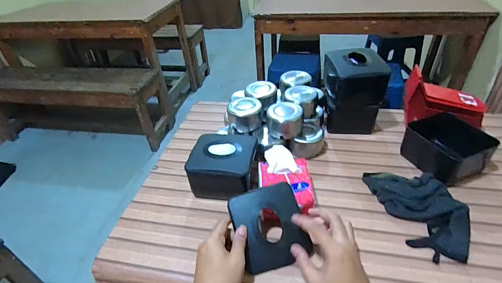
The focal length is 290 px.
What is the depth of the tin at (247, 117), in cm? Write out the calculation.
Edges: (226, 112), (263, 112)
Physical size ≈ 8.6 cm
Size in pixels = 263 - 226 = 37 px
Depth = focal length × physical size / size in pixels = 290 × 8.6 / 37 = 67.4 cm
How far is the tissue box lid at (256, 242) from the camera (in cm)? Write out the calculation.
Edges: (258, 187), (282, 267)
Physical size ≈ 13.9 cm
Size in pixels = √((282 - 258)² + (267 - 187)²) = 84 px
Depth = focal length × physical size / size in pixels = 290 × 13.9 / 84 = 48.0 cm
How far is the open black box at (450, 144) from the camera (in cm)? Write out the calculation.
Edges: (406, 125), (485, 168)
Physical size ≈ 18.6 cm
Size in pixels = √((485 - 406)² + (168 - 125)²) = 90 px
Depth = focal length × physical size / size in pixels = 290 × 18.6 / 90 = 59.9 cm
